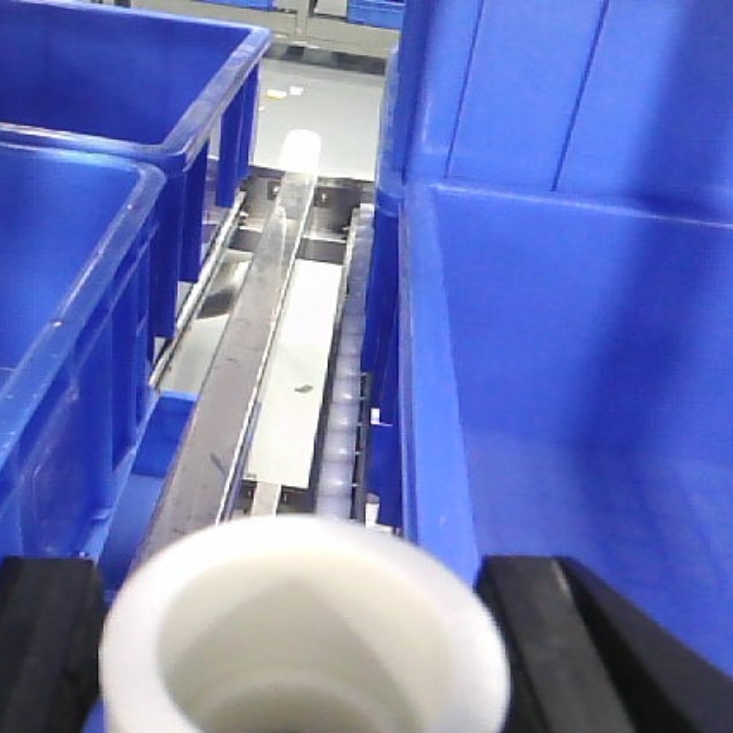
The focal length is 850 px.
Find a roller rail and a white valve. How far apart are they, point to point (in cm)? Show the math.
Roller rail: at (340, 394), depth: about 63.8 cm
White valve: at (302, 664), depth: about 11.0 cm
Gap across the image: about 4.9 cm
Depth gap = 63.8 - 11.0 = 52.8 cm
Distance = sqrt(gap across the image^2 + depth gap^2) = sqrt(4.9^2 + 52.8^2) = 53.0 cm
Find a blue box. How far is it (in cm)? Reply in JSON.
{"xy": [614, 451], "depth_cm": 56.5}
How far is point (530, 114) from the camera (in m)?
0.484
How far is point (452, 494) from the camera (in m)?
0.254
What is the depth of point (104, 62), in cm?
97.5
